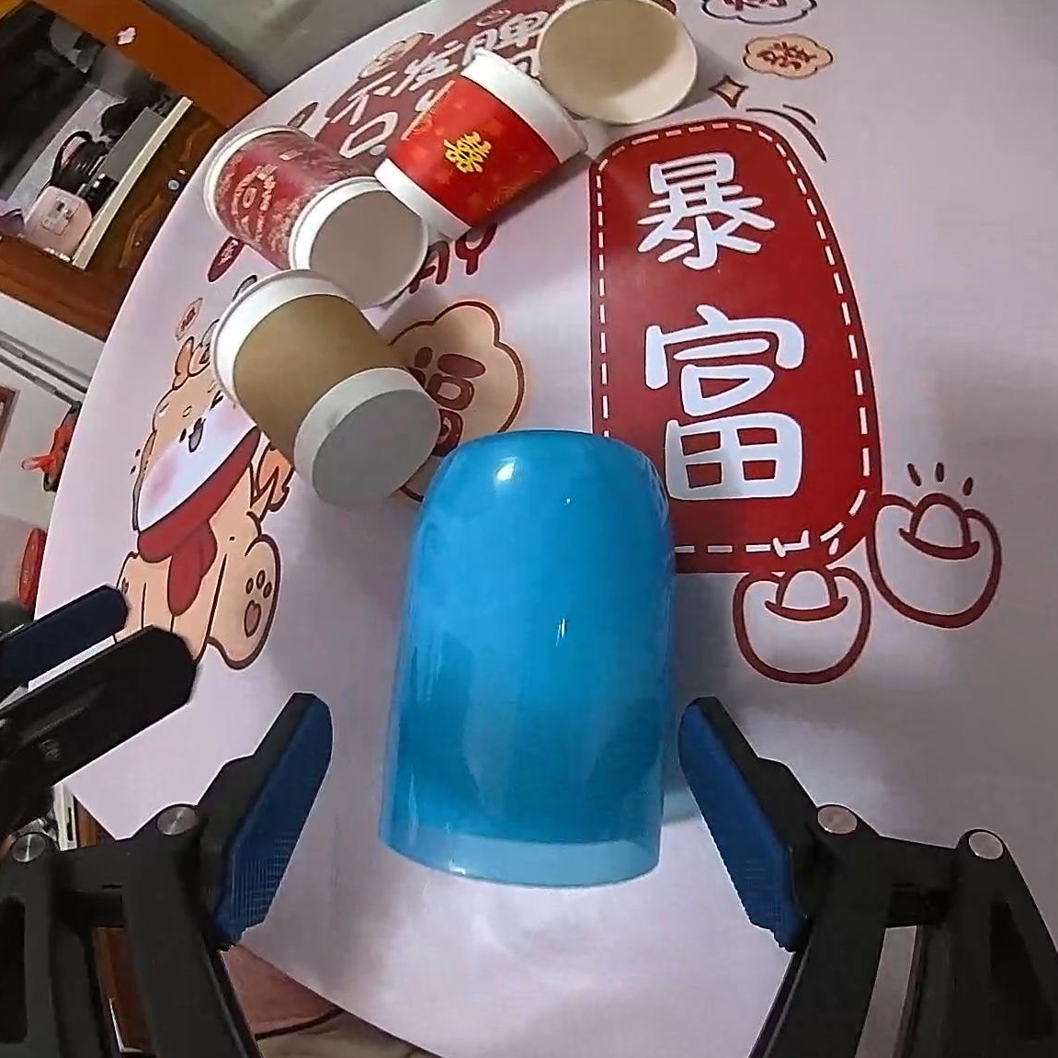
### Which of the brown paper cup @ (298, 354) or the blue cup @ (528, 722) would a ball rolled straight from the camera at constant speed hit first, if aimed at each in turn?
the blue cup

### Suppose the photo fades out column by column, beginning on the right. Is the brown paper cup @ (298, 354) gone before the middle of the picture?
no

### If this photo were rotated a quarter turn counterclockwise, would the brown paper cup @ (298, 354) end up above or below the blue cup @ (528, 722)?
below

### If the camera's far clipping plane were pulled steadily inward, which of the brown paper cup @ (298, 354) or the blue cup @ (528, 722) would get clipped first?
the brown paper cup

